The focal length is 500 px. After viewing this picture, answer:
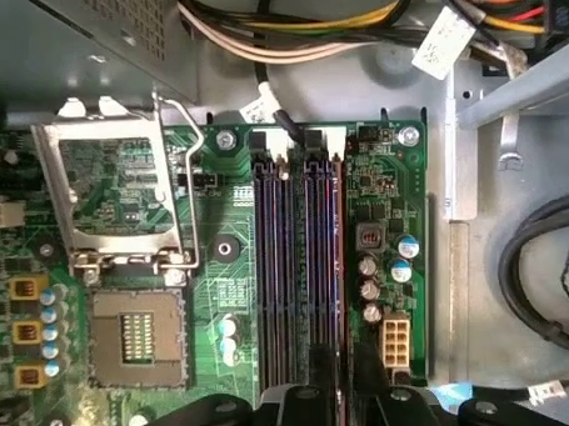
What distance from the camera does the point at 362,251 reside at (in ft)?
0.621

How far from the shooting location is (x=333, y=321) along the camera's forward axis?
0.605 ft

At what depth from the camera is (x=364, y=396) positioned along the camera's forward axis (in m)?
0.120

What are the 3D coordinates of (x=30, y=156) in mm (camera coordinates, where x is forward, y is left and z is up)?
(205, 103, 23)

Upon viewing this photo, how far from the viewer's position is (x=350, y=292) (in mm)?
191

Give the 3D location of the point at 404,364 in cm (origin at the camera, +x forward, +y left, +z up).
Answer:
(18.6, -4.6, -5.8)

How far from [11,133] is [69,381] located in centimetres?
10.5

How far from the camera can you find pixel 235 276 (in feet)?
0.659

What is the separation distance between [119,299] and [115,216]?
3.4cm

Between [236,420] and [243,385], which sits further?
[243,385]

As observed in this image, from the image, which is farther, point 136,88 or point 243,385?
point 243,385

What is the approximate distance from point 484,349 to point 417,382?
3.7 cm

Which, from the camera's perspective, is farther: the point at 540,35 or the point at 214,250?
the point at 214,250

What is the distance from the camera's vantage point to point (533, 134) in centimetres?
20.0

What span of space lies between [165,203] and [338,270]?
6.9 centimetres

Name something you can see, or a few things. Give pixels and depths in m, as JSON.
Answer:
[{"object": "silver processor socket", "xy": [133, 339], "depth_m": 0.205}, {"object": "ram", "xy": [342, 296], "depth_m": 0.186}]

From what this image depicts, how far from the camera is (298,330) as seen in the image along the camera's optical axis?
0.193 m

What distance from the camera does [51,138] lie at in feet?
0.599
